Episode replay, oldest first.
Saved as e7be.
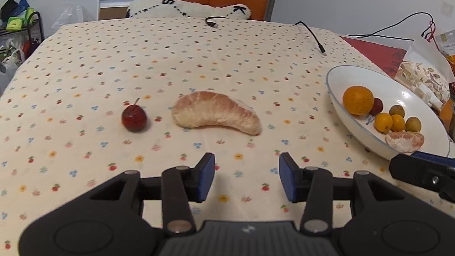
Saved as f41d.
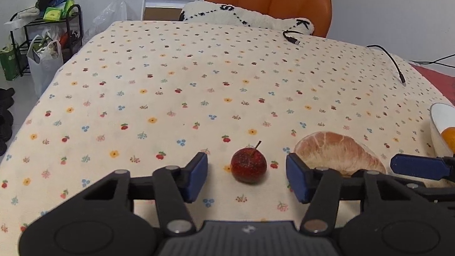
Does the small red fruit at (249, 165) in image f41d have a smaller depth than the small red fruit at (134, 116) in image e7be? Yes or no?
Yes.
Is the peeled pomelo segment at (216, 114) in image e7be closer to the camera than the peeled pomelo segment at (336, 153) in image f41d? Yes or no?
No.
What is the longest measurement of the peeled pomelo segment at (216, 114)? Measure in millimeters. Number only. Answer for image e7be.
87
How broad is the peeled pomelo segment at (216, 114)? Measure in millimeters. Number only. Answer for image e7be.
36
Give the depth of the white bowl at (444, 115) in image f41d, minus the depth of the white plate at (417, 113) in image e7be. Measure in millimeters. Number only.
-43
